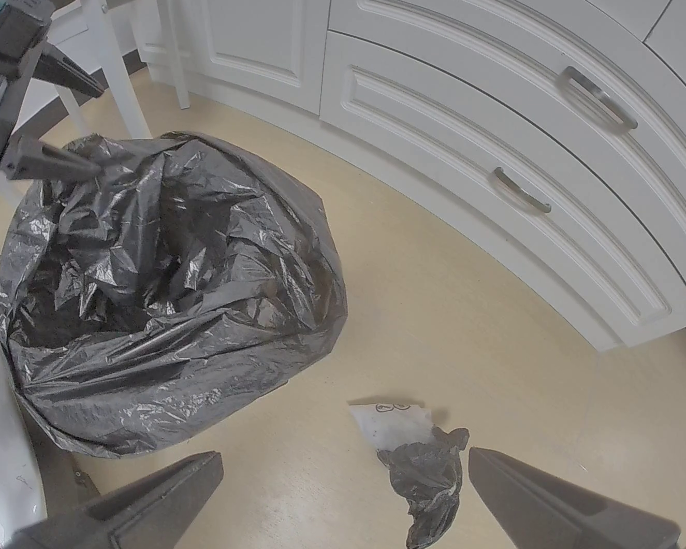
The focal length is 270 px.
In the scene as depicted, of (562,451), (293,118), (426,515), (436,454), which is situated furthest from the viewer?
(293,118)

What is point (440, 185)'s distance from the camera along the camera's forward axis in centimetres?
48.7

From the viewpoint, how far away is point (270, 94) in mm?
552

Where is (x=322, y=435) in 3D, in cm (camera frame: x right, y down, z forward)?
(-2.9, 22.1, 32.8)

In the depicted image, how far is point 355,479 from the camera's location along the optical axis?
0.302 metres

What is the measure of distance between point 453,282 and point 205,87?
0.839m

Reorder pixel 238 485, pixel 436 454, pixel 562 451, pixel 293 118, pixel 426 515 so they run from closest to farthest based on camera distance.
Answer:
pixel 426 515 < pixel 436 454 < pixel 238 485 < pixel 562 451 < pixel 293 118

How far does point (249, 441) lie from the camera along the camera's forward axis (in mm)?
311

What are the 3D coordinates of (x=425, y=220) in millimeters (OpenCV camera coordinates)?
(167, -112, 541)

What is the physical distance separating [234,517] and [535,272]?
2.173ft

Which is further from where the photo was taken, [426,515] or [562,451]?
[562,451]

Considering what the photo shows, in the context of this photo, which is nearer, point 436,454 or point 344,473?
point 436,454

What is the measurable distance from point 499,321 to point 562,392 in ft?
0.665

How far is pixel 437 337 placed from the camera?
42.4 centimetres

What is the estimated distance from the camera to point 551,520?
0.037 metres

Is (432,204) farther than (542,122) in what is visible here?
Yes

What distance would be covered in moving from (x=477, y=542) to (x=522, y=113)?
639 millimetres

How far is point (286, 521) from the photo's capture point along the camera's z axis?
26.2 cm

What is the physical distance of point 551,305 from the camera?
48.7 cm

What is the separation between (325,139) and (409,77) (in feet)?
0.821

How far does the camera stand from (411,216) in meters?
0.541

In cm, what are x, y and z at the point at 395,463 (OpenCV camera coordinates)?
(5.3, 18.4, 22.1)

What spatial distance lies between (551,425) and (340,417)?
40.1cm
